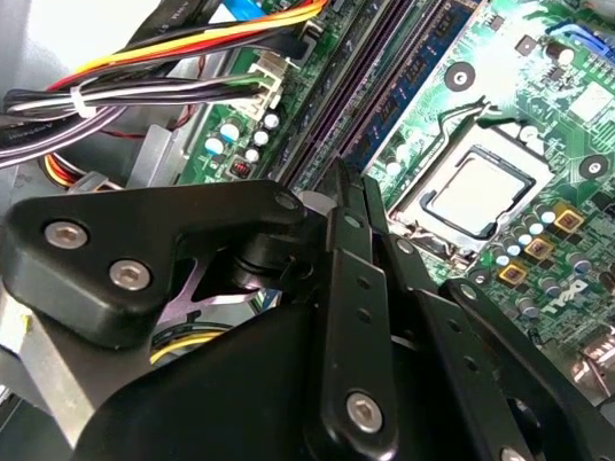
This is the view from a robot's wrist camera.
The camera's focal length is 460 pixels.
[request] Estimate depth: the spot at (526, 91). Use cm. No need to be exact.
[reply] about 18 cm
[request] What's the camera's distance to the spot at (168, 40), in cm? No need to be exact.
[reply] about 13 cm
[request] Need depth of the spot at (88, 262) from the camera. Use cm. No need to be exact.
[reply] about 7 cm
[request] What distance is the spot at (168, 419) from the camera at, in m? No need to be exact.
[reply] about 0.06 m
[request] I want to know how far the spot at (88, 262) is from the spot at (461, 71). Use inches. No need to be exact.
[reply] about 6 in
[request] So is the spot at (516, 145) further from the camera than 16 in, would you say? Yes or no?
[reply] no
